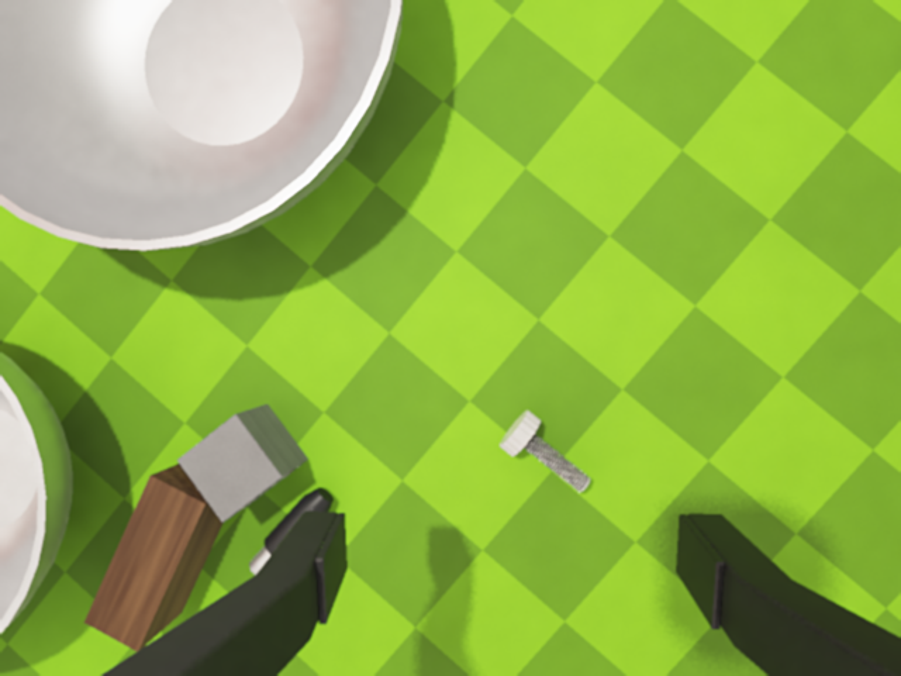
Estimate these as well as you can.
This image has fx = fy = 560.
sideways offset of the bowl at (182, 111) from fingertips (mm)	left 141
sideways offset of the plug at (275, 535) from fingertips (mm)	left 95
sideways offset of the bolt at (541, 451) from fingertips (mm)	right 19
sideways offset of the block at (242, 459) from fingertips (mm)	left 102
